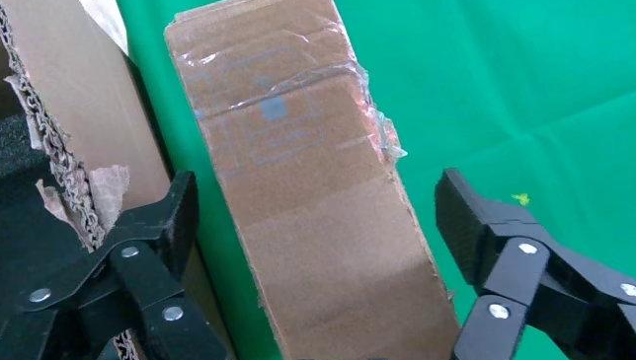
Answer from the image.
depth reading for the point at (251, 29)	0.128m.
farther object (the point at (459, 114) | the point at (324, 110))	The point at (459, 114).
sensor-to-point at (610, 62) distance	0.400m.
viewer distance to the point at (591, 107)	0.397m.
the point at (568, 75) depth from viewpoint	0.394m.
